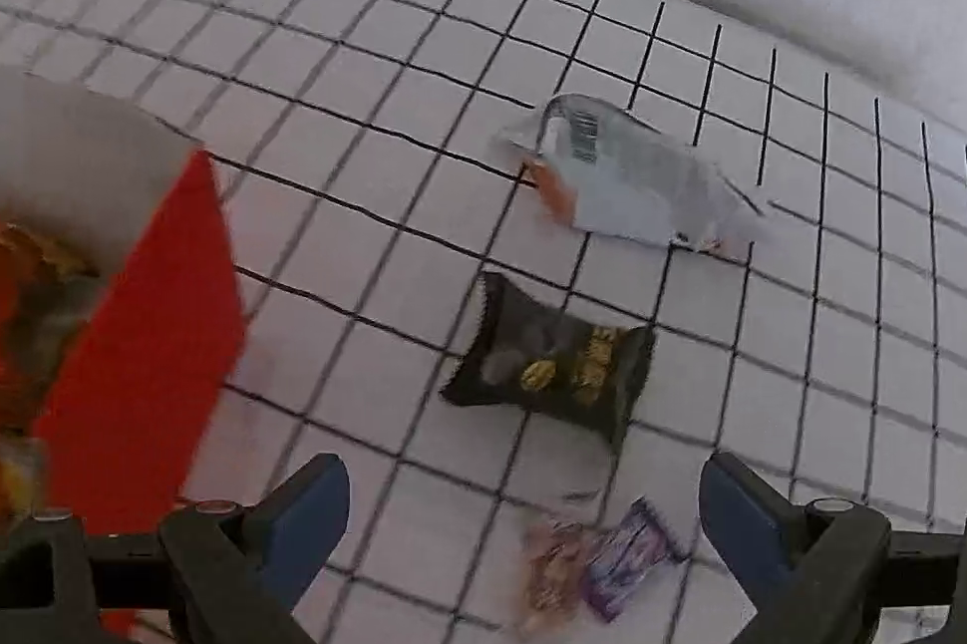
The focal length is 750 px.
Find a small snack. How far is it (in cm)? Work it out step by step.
Position in the image: (535, 355)
Opposite edges: (475, 338), (638, 395)
Size in the image = √((638 − 475)² + (395 − 338)²) = 173 px
Actual size ≈ 6.6 cm
Depth = focal length × actual size / size in the image = 750 × 6.6 / 173 = 28.6 cm
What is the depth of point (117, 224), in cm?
23.3
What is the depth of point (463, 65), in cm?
37.9
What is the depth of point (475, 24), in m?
0.398
